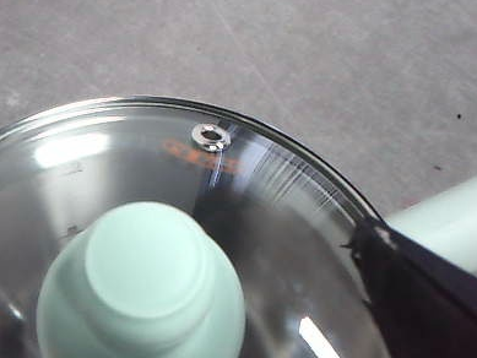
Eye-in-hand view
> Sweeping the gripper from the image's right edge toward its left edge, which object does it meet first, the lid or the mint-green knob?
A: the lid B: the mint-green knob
B
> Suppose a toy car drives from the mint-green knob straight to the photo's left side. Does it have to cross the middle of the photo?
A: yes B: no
B
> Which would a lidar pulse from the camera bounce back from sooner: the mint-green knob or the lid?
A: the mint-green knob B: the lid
A
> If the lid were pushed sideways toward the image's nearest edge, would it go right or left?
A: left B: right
A
